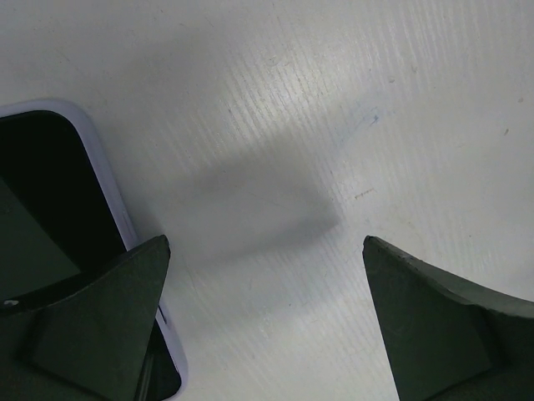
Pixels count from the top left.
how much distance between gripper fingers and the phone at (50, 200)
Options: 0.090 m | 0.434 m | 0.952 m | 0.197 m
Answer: 0.090 m
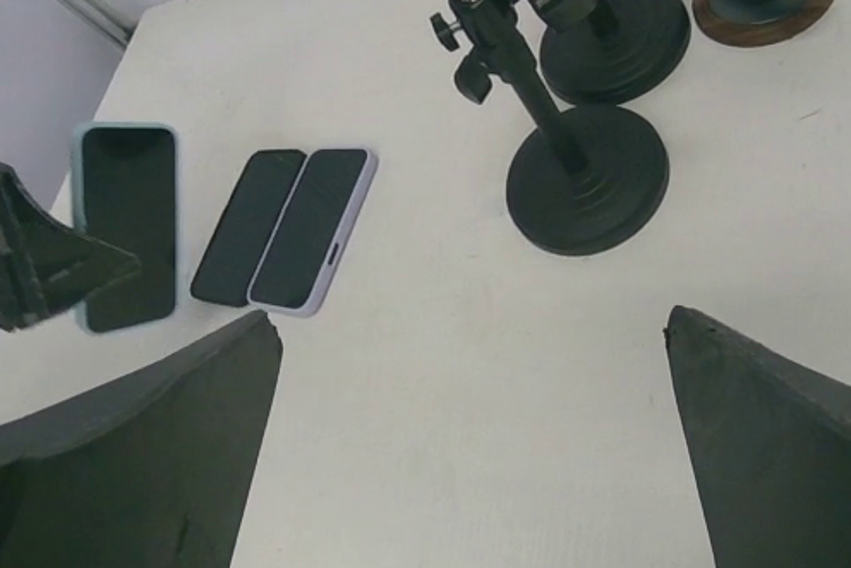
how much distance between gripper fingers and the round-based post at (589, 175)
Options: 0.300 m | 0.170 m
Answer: 0.300 m
